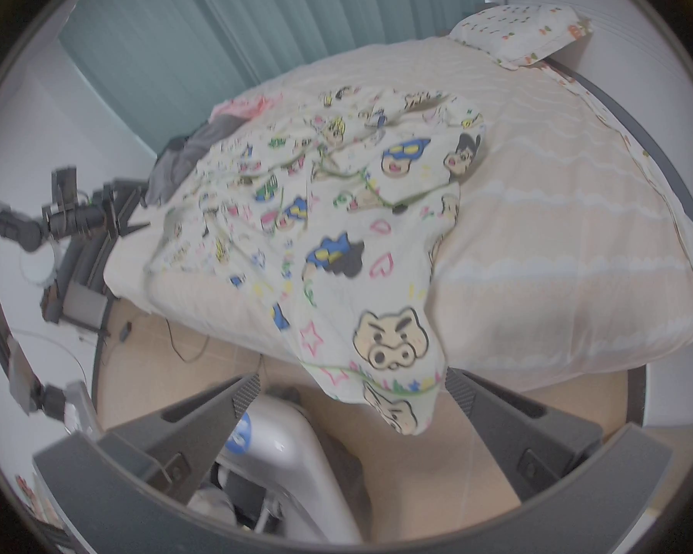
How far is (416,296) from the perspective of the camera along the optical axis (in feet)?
0.433

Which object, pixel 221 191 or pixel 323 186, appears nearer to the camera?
pixel 323 186

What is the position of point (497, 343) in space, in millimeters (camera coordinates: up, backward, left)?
(-50, -123, -113)

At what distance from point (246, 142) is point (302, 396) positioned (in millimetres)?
696

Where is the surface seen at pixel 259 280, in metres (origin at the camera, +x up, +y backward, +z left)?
(-0.004, -0.189, 0.087)

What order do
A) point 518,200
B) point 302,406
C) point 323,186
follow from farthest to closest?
point 302,406 > point 323,186 > point 518,200

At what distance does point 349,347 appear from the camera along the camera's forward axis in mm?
143

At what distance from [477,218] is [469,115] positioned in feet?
0.531

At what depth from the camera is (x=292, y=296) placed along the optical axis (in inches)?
6.74

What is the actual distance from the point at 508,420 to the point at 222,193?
407 millimetres

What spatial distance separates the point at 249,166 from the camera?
30.5 cm

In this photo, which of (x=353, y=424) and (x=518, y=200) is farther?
(x=353, y=424)

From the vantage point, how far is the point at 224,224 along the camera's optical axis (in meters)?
0.252

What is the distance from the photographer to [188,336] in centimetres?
80.2

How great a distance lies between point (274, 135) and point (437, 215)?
0.355 metres

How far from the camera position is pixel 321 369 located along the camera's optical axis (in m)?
0.154

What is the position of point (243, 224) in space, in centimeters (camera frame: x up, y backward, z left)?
(6.7, -23.4, 13.2)

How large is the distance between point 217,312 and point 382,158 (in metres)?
0.261

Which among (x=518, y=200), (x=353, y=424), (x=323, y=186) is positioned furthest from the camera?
(x=353, y=424)

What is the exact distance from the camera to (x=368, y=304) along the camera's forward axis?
0.472ft

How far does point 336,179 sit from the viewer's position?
0.207m

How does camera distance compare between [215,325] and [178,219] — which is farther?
[178,219]

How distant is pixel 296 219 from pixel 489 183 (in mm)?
199
